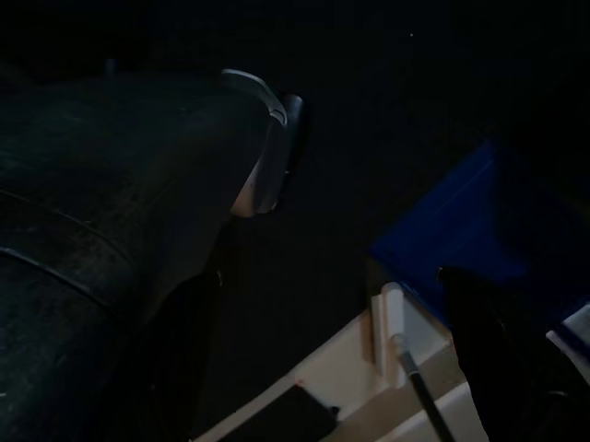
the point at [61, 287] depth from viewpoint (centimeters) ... 8
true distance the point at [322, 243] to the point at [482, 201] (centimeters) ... 31
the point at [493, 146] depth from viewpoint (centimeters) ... 65
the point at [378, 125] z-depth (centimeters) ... 65
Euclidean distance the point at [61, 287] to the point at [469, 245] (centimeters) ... 74
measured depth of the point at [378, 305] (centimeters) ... 61
